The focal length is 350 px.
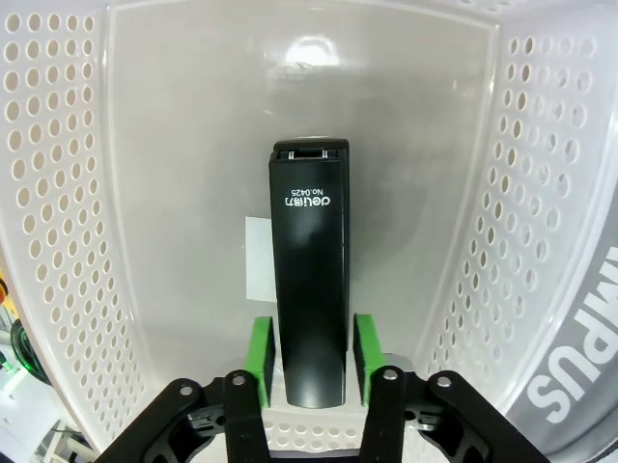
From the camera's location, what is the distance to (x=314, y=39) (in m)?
0.132

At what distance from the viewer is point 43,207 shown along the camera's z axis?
0.401 ft

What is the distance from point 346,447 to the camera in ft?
0.702

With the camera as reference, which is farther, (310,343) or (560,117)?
(310,343)

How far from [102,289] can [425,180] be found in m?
0.180

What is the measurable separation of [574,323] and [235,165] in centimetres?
20.8

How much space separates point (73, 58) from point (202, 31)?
6.1cm

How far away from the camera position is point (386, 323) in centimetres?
19.3

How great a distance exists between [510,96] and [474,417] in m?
0.124

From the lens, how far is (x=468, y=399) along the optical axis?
0.085 metres

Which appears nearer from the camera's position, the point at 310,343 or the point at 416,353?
the point at 310,343

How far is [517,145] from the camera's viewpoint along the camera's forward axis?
4.83 inches

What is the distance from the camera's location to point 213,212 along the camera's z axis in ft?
0.559

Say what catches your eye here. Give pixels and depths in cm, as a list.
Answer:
- small black stapler (309, 280): 12.7 cm

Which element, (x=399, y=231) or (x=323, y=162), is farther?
(x=399, y=231)

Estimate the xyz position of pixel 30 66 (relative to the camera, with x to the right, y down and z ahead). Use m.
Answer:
(-0.111, -0.068, 0.094)

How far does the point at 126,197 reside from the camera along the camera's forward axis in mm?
170

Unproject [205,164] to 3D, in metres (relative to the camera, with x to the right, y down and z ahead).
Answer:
(-0.050, -0.034, 0.160)
